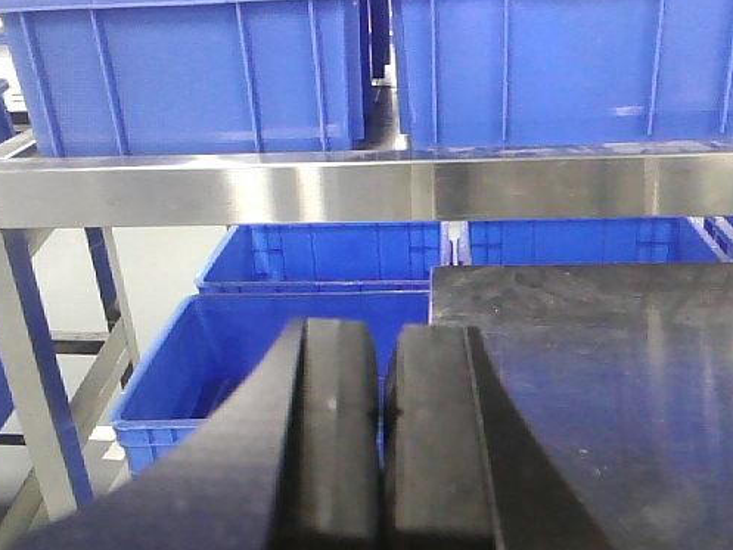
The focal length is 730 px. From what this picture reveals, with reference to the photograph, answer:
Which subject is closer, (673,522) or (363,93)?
(673,522)

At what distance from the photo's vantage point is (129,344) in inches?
61.16

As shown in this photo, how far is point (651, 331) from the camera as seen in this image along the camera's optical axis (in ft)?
1.834

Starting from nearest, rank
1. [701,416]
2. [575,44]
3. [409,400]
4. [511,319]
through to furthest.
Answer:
1. [409,400]
2. [701,416]
3. [511,319]
4. [575,44]

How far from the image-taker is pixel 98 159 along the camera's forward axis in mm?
695

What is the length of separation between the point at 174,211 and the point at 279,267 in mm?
764

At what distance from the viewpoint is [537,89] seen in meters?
0.662

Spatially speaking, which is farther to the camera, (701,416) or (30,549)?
(701,416)

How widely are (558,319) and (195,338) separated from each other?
28.34 inches

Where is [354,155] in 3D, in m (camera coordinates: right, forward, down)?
(-0.011, 0.671, -0.111)

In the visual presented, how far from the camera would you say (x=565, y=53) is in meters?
0.646

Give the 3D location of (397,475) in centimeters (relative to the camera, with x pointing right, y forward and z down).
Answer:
(0.3, 8.4, 2.2)

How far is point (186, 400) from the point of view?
111.1 cm

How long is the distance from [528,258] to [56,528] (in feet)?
4.659

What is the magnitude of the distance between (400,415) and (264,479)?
0.97 inches

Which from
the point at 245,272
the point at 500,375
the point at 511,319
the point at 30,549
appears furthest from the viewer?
the point at 245,272

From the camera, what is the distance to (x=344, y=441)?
9.3cm

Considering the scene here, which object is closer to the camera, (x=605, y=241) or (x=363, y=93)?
(x=363, y=93)

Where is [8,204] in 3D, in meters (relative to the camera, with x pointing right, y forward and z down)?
(-0.338, 0.688, -0.067)

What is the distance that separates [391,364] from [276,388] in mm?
21

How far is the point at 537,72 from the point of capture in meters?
0.656

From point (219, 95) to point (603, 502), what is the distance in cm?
47.4

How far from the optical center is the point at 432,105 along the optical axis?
675 millimetres
